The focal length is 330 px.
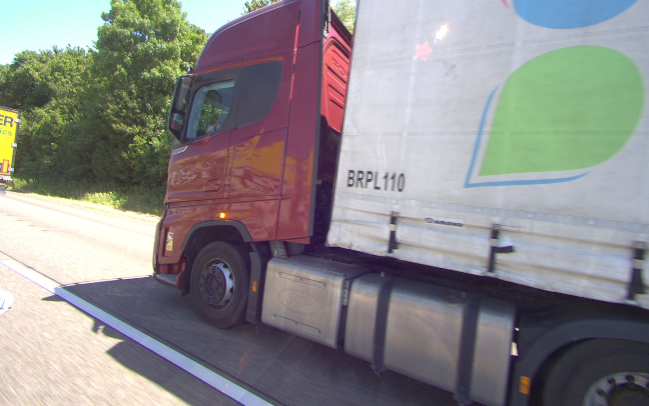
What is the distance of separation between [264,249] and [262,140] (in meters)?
1.21

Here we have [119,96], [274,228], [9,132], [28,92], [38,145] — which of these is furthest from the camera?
[28,92]

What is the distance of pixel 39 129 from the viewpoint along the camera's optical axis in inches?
1352

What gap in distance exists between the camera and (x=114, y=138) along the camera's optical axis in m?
24.6

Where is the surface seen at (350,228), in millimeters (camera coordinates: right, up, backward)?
(219, -141, -2971)

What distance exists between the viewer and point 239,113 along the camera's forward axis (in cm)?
362

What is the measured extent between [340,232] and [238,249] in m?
1.25

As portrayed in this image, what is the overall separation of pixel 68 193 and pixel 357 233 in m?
31.8

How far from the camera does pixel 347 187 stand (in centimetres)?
300

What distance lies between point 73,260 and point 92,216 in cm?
989

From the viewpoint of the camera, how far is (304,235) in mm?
3178

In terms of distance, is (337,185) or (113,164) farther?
(113,164)

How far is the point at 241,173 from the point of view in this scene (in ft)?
12.2

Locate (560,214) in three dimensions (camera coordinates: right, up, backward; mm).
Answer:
(1455, -14, -2072)

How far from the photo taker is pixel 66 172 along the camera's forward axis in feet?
99.9

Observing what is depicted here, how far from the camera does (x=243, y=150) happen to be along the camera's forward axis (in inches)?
147

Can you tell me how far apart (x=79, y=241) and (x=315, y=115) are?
26.0 feet

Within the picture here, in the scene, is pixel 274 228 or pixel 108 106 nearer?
pixel 274 228

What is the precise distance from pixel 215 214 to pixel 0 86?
5450 centimetres

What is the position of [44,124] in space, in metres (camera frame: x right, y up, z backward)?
(-26.57, 7.96, -31.46)

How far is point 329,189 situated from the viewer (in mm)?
3111

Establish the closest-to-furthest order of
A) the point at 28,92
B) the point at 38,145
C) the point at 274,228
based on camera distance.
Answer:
the point at 274,228
the point at 38,145
the point at 28,92

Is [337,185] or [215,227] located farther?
[215,227]
